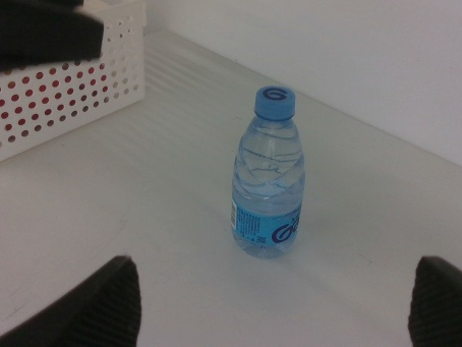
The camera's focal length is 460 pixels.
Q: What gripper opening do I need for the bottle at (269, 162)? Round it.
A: 0.06 meters.
